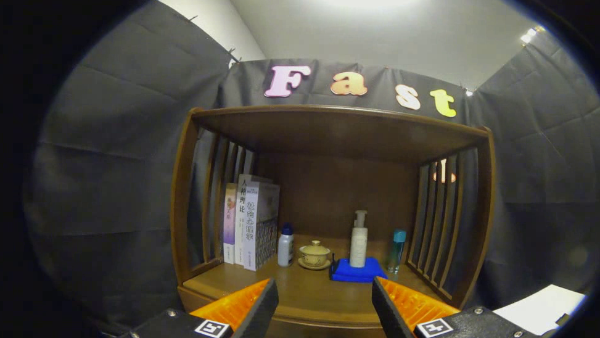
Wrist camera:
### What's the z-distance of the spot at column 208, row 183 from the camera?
Looks like 0.411 m.

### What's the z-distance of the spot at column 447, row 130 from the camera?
Looks like 0.260 m.

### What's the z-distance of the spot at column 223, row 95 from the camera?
Looks like 1.164 m.

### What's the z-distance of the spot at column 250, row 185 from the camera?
Looks like 0.457 m.

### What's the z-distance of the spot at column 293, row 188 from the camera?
Looks like 0.626 m.

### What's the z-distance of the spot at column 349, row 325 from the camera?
Looks like 0.219 m.

